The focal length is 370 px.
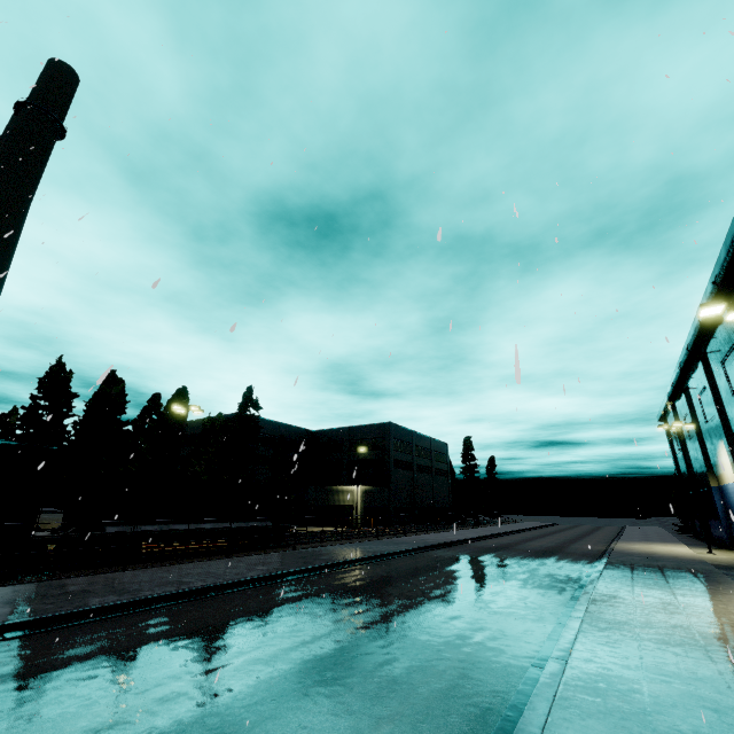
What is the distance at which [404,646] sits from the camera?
8852 millimetres

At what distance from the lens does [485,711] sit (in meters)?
6.10

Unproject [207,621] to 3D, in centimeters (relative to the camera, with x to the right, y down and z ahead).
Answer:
(-454, 721, 1042)

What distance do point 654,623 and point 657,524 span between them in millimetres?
82461

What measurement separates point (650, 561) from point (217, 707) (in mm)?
26050

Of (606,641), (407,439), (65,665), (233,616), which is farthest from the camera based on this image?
(407,439)

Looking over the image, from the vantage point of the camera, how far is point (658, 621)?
10.3 meters

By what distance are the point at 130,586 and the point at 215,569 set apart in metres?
4.20

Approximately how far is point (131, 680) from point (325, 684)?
364cm

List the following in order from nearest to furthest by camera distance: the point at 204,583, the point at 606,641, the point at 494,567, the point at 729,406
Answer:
the point at 606,641
the point at 204,583
the point at 494,567
the point at 729,406

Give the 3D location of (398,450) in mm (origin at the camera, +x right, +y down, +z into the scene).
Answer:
(5081, 13396, 59125)

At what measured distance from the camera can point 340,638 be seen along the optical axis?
9.30 m

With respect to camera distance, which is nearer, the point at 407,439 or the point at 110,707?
the point at 110,707

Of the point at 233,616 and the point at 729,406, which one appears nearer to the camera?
the point at 233,616

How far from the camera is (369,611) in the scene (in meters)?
11.6

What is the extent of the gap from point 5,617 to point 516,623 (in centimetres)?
1386

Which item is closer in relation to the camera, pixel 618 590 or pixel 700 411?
pixel 618 590

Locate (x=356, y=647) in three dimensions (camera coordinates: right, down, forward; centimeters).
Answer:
(-26, 666, 872)

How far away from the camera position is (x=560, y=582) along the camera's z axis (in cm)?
1688

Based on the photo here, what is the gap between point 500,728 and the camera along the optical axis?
5.50m

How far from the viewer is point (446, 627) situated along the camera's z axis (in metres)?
10.2

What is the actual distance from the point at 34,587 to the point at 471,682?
48.3ft

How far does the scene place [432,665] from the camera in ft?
25.6
